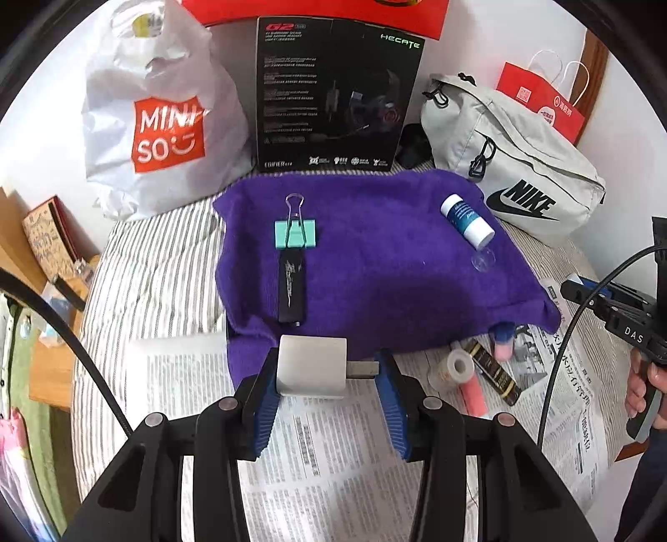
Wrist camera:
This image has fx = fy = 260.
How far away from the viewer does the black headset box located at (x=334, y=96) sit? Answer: about 26.0cm
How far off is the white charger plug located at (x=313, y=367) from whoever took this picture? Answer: about 10.0cm
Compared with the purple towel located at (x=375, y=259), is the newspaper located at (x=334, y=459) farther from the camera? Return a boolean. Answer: false
